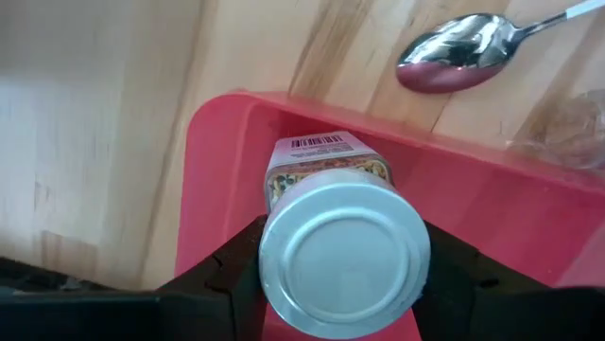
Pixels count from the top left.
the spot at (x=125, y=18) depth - 15.6 cm
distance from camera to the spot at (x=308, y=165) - 9.9 cm
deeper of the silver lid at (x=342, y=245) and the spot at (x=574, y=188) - the spot at (x=574, y=188)
